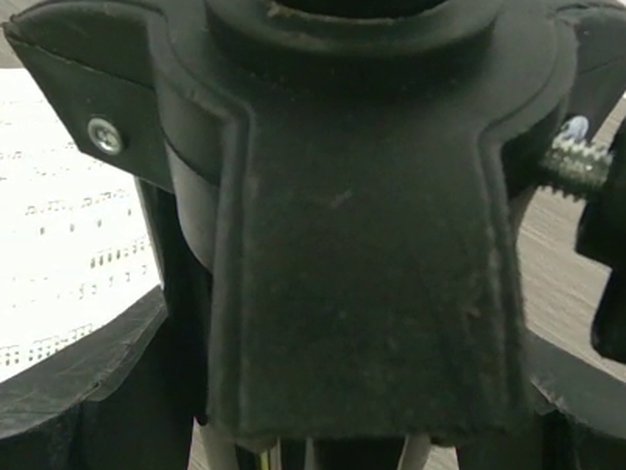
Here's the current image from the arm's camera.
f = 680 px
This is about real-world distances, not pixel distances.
The Euclidean distance from the point at <366, 192> to the point at <439, 58> measures 0.02m.
The Euclidean distance from the point at <233, 224> to the point at <620, 398> measures 0.05m.
The Euclidean distance from the point at <411, 283> to the point at <127, 377> measures 0.05m.
The distance between the lens and the point at <411, 283> is 0.06m.
Seen from the camera, the point at <366, 192> lies at a depth of 0.07m.
The camera is separated from the point at <620, 398> by 0.08m.
